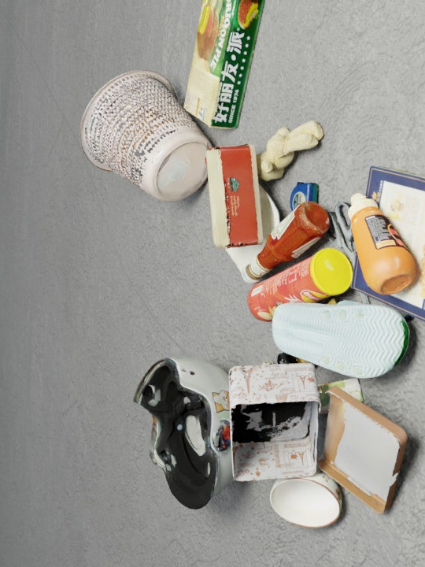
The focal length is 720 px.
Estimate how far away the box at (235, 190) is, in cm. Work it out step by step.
Opposite edges: (231, 146), (241, 246)
Actual size across the line of sight ≈ 16.8 cm
Size in the image = √((241 - 231)² + (246 - 146)²) = 100 px
Distance from the camera = focal length × actual size / size in the image = 720 × 16.8 / 100 = 121.0 cm
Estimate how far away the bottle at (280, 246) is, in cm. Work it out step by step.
Opposite edges: (246, 279), (325, 209)
Actual size across the line of sight ≈ 17.0 cm
Size in the image = √((325 - 246)² + (279 - 209)²) = 106 px
Distance from the camera = focal length × actual size / size in the image = 720 × 17.0 / 106 = 115.5 cm
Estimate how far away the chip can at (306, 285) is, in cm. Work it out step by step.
Opposite edges: (250, 312), (350, 262)
Actual size across the line of sight ≈ 17.7 cm
Size in the image = √((350 - 250)² + (312 - 262)²) = 112 px
Distance from the camera = focal length × actual size / size in the image = 720 × 17.7 / 112 = 113.8 cm
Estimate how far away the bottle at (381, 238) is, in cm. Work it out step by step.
Opposite edges: (351, 197), (409, 286)
Actual size across the line of sight ≈ 13.9 cm
Size in the image = √((409 - 351)² + (286 - 197)²) = 106 px
Distance from the camera = focal length × actual size / size in the image = 720 × 13.9 / 106 = 94.4 cm
